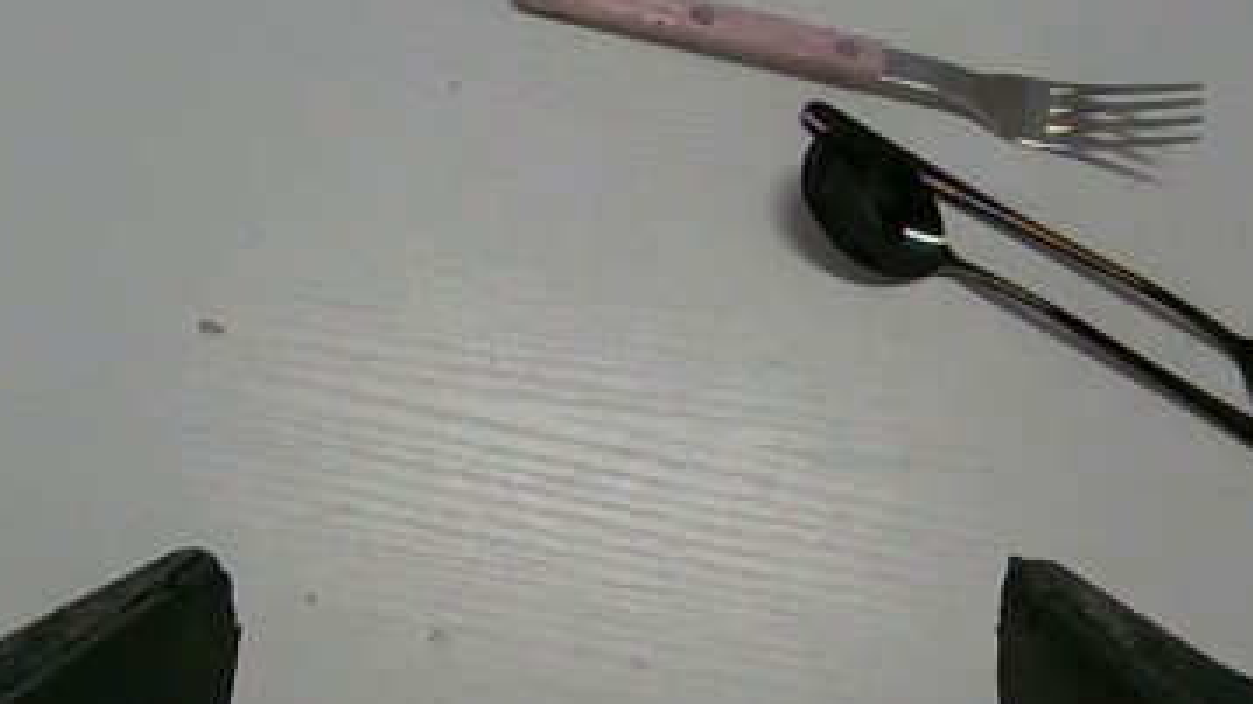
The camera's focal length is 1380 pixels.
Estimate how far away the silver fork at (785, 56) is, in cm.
44.5
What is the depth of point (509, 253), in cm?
39.5
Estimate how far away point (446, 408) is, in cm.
38.1
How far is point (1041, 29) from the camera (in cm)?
44.7
